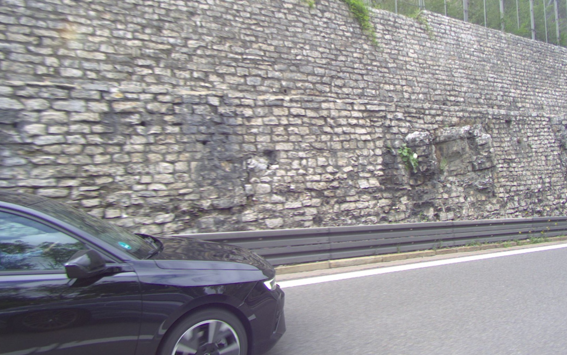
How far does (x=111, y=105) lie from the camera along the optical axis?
19.7ft

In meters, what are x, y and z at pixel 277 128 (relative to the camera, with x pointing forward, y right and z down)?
(7.53, -0.12, -1.03)

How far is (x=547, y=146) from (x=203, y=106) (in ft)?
45.2

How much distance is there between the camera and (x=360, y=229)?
294 inches

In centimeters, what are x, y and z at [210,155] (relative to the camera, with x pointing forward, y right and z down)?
(663, -139, -40)

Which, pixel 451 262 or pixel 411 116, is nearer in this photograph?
pixel 451 262

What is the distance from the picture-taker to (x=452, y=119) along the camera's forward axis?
1077 centimetres

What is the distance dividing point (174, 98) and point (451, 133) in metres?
7.98

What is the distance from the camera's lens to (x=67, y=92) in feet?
18.8

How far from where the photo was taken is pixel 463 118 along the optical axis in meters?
11.0

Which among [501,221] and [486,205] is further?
[486,205]

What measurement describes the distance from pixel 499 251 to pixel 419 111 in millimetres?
4203

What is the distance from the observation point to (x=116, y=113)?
237 inches

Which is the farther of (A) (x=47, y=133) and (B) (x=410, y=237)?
(B) (x=410, y=237)

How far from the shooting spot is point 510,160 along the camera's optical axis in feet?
39.6

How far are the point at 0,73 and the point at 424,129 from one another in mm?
9570

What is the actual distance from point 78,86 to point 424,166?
8.32 meters

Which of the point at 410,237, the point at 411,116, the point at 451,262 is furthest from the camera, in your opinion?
the point at 411,116

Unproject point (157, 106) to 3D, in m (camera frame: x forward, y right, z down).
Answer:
(6.38, -2.28, -1.23)

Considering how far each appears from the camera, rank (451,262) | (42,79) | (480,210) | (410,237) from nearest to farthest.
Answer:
(42,79), (451,262), (410,237), (480,210)

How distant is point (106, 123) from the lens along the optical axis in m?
5.90

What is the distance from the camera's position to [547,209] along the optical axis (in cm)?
1258

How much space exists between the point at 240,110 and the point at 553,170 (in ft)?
43.3
